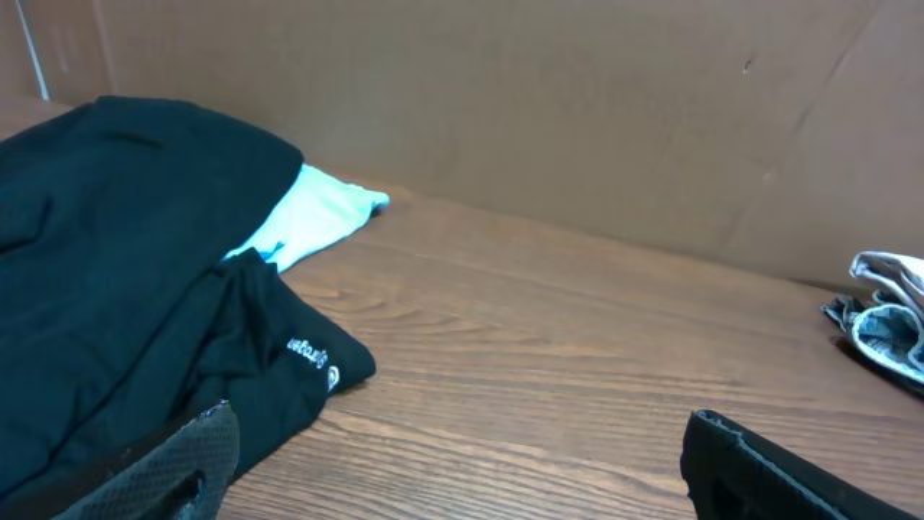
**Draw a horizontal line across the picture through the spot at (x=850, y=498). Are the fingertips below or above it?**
above

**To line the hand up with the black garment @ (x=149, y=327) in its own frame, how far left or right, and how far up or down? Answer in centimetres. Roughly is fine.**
19 to the left, then 9 down

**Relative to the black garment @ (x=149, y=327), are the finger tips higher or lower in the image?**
lower

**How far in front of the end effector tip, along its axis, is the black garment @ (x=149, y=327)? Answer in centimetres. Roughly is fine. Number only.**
16

